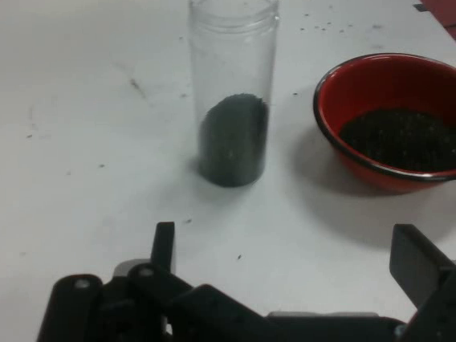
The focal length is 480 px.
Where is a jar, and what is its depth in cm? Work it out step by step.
Pixel: (233, 78)
Endpoints: (192, 79), (272, 79)
Size in the image = 272 - 192 = 80 px
Physical size ≈ 6.0 cm
Depth = focal length × physical size / size in the image = 480 × 6.0 / 80 = 36.0 cm
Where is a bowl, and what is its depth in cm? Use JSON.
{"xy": [359, 84], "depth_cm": 46.3}
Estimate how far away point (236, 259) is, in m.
0.390
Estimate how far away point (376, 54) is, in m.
0.462
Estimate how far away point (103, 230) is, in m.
0.416
